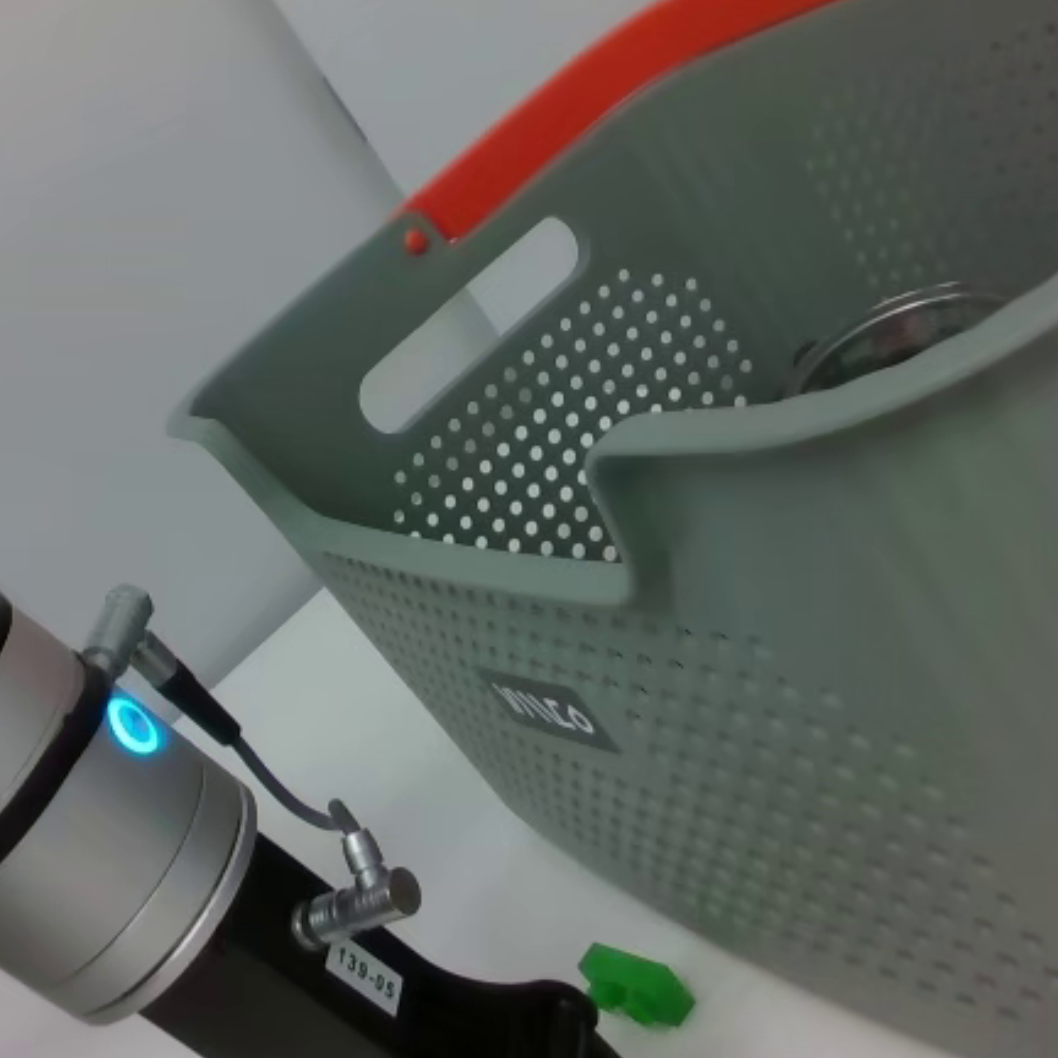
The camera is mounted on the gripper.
[request] how long the green block near (633, 988) is? In centimeters, please. No need to be exact.
[reply] 3 cm.
[request] Please check if the green block near (633, 988)'s width goes beyond 3 cm. (Y/N)
[reply] N.
